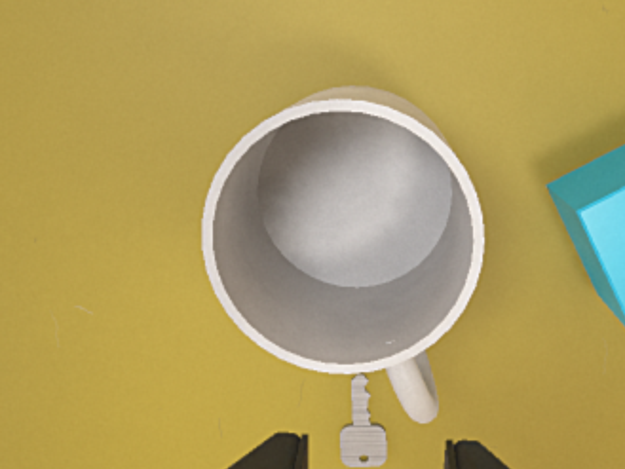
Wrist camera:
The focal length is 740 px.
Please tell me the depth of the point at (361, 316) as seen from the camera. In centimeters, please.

That's 26.1 centimeters.

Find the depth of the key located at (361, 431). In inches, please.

Approximately 12.2 inches.

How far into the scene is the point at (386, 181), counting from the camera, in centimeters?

It's about 28.3 centimeters away.

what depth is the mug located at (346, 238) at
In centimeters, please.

Approximately 29.0 centimeters.

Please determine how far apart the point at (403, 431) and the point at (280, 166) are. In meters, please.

It's about 0.125 meters.

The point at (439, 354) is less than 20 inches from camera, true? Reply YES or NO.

YES

